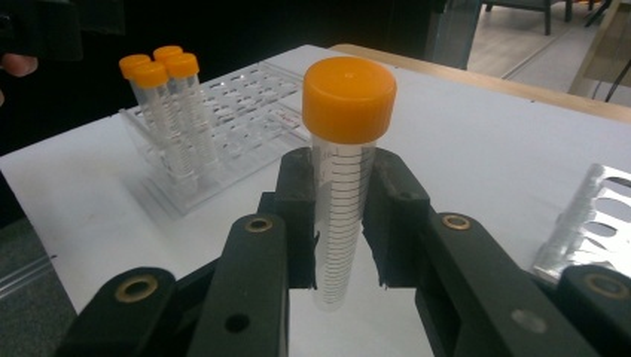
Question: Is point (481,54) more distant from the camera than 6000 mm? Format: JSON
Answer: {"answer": false}

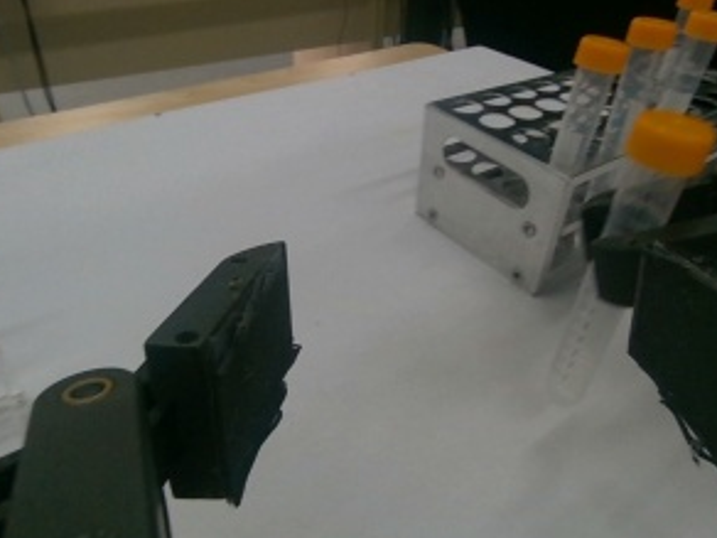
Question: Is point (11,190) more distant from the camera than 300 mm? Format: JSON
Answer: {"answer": true}

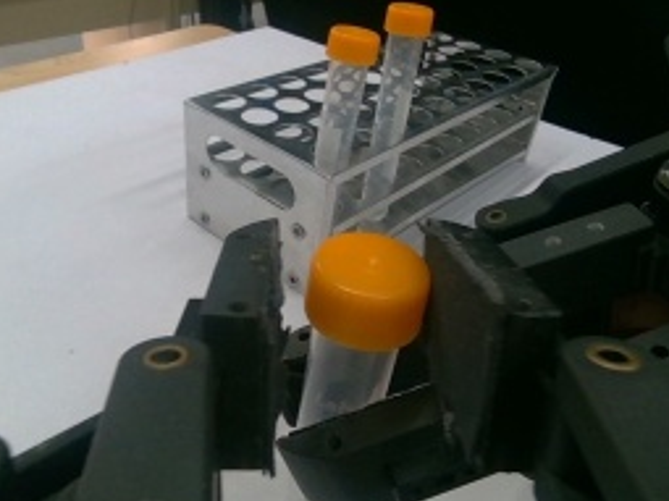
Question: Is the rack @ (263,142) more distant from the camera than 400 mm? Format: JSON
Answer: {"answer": false}

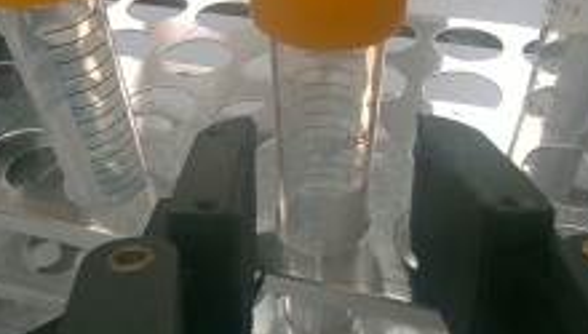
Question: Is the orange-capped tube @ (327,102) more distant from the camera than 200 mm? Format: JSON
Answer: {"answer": false}

